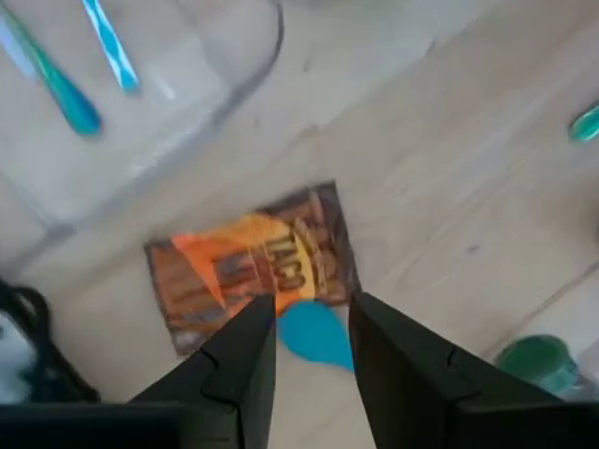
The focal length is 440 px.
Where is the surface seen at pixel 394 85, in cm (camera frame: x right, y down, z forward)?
(6.0, -8.8, 28.4)

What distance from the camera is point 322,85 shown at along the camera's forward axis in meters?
0.27

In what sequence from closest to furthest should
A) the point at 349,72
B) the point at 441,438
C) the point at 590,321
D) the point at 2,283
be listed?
the point at 441,438 → the point at 2,283 → the point at 349,72 → the point at 590,321

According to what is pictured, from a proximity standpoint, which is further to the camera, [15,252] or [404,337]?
[15,252]

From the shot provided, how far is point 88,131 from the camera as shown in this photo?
244 mm

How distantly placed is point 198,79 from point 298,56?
63 mm

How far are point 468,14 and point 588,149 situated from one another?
125 millimetres

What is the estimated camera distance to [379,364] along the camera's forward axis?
0.09m

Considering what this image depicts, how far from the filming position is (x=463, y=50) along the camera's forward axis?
0.29 m

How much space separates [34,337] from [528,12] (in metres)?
0.37

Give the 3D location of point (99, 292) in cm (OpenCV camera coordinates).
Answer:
(-11.9, 4.1, 25.1)

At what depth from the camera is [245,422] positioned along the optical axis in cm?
6.0

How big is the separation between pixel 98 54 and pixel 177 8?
54 mm

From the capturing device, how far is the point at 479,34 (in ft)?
0.97

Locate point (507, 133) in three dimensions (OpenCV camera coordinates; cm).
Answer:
(13.8, -6.1, 30.2)

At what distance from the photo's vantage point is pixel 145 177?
25.4 centimetres

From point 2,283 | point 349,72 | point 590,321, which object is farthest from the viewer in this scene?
point 590,321

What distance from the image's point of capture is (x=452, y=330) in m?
0.30

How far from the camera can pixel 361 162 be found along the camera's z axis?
282 millimetres

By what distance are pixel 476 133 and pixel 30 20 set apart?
280 millimetres

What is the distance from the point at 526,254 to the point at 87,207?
287mm

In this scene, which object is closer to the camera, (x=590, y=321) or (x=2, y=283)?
(x=2, y=283)
